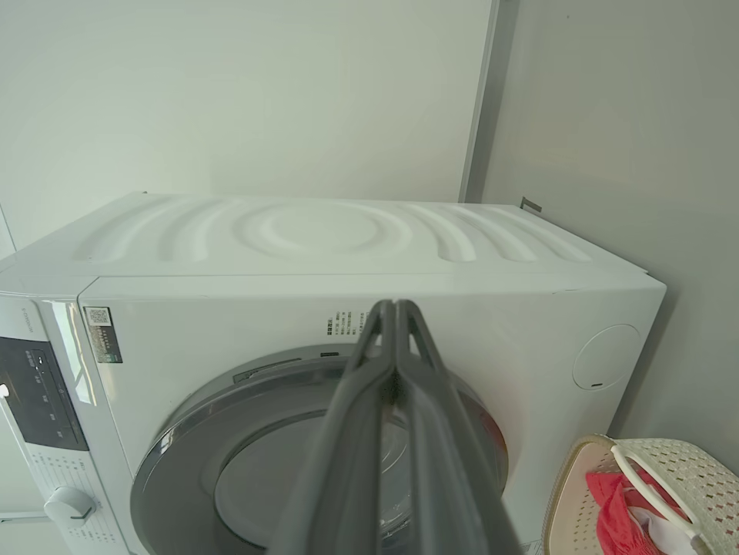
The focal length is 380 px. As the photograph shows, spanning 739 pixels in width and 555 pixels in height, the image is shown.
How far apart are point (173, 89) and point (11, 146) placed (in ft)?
0.99

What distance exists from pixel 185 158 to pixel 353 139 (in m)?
0.32

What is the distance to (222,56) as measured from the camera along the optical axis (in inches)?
25.68

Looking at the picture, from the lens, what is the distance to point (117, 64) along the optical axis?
63.4 centimetres

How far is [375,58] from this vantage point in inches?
27.24

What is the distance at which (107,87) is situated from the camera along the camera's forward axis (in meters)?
0.64

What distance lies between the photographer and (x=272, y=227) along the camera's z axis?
41.1cm

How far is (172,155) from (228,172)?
98 millimetres

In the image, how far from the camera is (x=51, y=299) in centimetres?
27.8

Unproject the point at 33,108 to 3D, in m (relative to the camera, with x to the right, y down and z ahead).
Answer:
(-0.572, -0.288, 0.633)

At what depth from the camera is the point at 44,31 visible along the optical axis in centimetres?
60.6

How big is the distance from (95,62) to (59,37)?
6.6 cm

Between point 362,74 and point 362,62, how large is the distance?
0.067ft

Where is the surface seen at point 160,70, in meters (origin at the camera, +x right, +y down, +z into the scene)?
(-0.359, -0.355, 0.646)

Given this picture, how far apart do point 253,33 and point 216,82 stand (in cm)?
10.6

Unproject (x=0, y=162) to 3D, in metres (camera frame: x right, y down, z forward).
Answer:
(-0.657, -0.205, 0.661)

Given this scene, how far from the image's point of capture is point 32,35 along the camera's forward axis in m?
0.60

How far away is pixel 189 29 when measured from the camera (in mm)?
633
